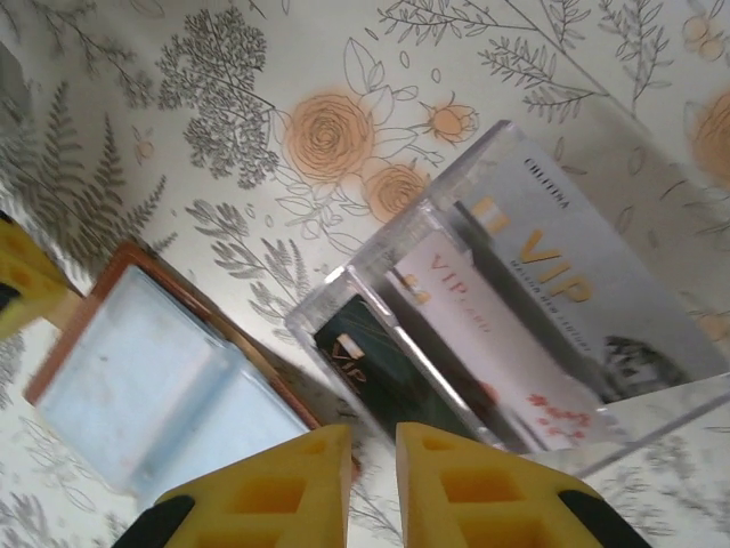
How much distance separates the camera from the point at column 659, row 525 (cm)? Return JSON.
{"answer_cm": 18.9}
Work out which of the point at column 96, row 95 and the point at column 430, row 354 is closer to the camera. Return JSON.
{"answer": "point at column 430, row 354"}
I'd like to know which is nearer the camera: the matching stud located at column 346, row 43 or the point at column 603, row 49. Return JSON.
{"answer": null}
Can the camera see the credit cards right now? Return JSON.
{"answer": true}
